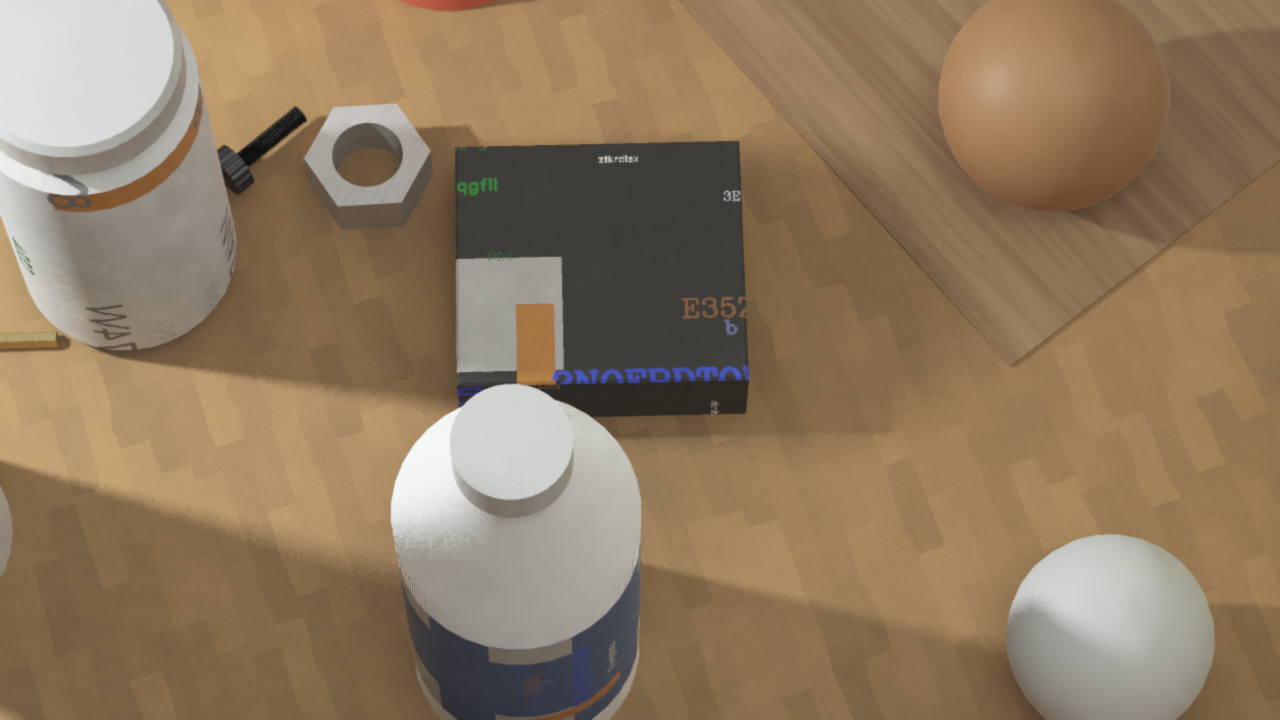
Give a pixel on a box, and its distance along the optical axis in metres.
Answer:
[603, 275], 1.068 metres

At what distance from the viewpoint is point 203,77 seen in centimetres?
112.3

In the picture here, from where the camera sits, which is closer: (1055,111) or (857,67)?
(1055,111)

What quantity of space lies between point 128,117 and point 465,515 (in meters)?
0.143

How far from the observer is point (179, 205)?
1016 mm

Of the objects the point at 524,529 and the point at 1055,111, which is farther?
the point at 1055,111

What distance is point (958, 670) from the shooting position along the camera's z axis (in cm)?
105.3

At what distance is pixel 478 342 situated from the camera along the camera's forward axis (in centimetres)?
106.0

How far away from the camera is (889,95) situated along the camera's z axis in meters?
1.120

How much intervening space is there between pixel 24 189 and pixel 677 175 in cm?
19.7

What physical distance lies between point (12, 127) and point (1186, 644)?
0.340m

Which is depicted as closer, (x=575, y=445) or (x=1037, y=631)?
(x=575, y=445)

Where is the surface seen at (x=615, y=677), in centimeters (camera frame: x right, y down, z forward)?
(-0.7, 8.6, 101.8)

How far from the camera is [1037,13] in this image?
3.475ft

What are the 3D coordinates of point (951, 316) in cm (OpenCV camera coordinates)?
(9.1, -1.3, 109.4)

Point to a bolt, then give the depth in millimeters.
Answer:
(256, 150), 1103 millimeters

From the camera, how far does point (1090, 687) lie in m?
1.003

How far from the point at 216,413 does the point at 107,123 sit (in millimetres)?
137

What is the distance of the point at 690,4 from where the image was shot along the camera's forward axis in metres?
1.132
